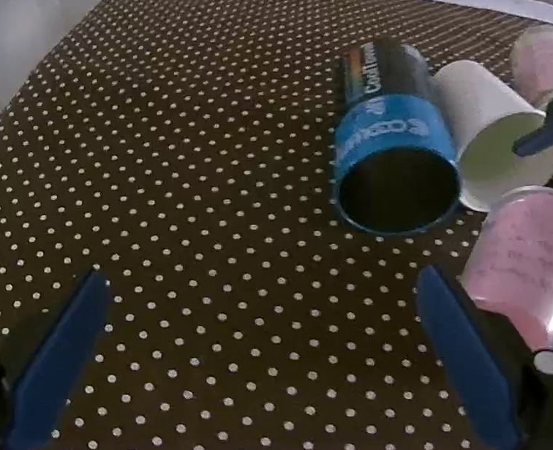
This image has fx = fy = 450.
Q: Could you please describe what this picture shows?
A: Two blue gripper fingers reach over a dark brown surface with pale dots, with a blue and black cylindrical container, a white one and pinkish containers lying toward the right.
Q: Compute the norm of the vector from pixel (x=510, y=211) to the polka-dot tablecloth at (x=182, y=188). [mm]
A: 178
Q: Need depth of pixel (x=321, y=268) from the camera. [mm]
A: 230
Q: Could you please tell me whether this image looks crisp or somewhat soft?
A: The image looks somewhat soft and grainy, with fine details such as small lettering hard to make out.
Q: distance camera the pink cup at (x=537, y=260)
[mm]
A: 155
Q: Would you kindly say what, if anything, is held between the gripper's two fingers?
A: Nothing is held between the gripper's fingers, which are open with only the dotted cloth visible between them.
